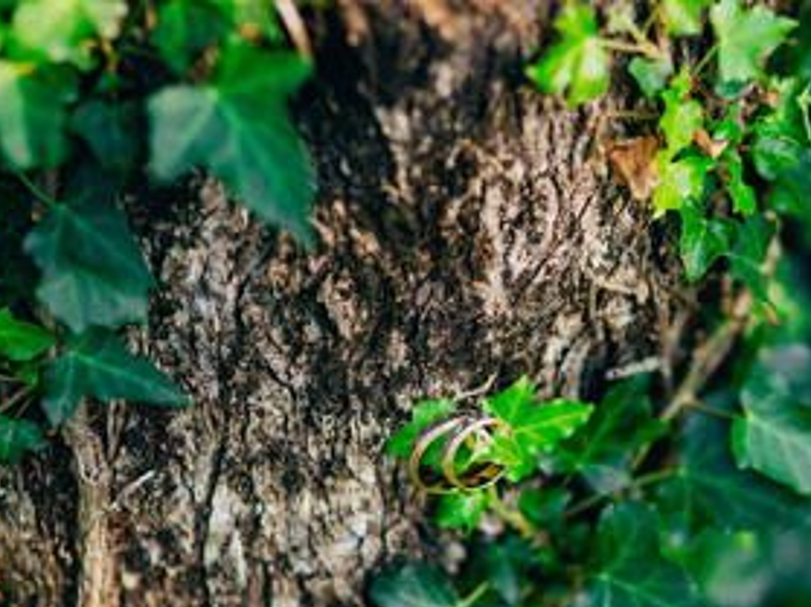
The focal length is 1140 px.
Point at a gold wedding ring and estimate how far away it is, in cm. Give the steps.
Pixel: (478, 469)
Edge pixels: (469, 492), (475, 416)
Apparent span = √((475 - 469)² + (492 - 416)²) = 76 px
Actual span ≈ 2.0 cm
Depth = focal length × actual span / apparent span = 1140 × 2.0 / 76 = 30.0 cm
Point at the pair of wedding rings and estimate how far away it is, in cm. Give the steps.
Pixel: (452, 448)
Edge pixels: (414, 480), (504, 422)
Apparent span = √((504 - 414)² + (480 - 422)²) = 107 px
Actual span ≈ 2.8 cm
Depth = focal length × actual span / apparent span = 1140 × 2.8 / 107 = 29.8 cm
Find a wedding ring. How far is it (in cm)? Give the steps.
Pixel: (425, 442)
Edge pixels: (425, 489), (449, 413)
Apparent span = √((449 - 425)² + (489 - 413)²) = 80 px
Actual span ≈ 2.1 cm
Depth = focal length × actual span / apparent span = 1140 × 2.1 / 80 = 29.9 cm
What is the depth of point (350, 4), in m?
0.256
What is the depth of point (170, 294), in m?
0.290
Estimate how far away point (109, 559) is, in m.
0.324
